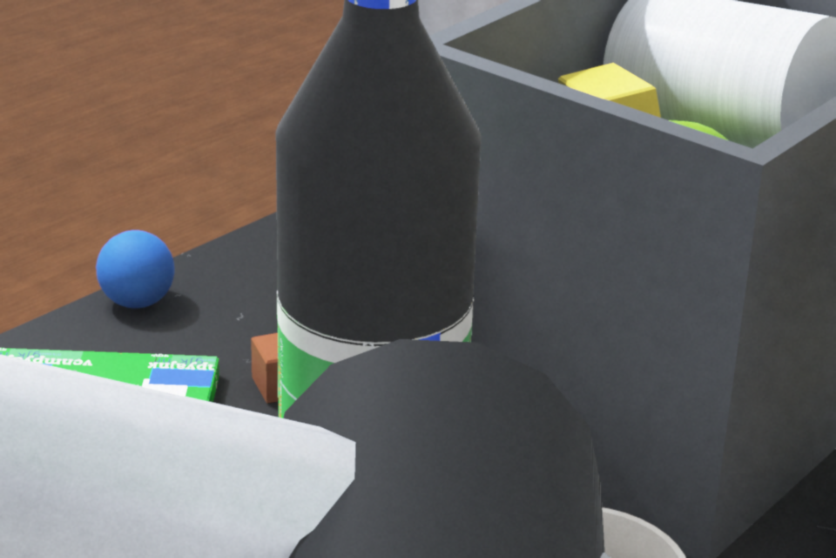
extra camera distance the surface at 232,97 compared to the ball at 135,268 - 2.61 meters
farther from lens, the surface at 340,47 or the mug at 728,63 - the mug at 728,63
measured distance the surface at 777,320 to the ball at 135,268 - 0.40 meters
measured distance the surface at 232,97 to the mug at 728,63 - 2.79 meters
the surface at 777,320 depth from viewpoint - 0.86 meters
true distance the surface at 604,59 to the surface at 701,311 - 0.22 meters
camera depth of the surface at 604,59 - 1.00 meters
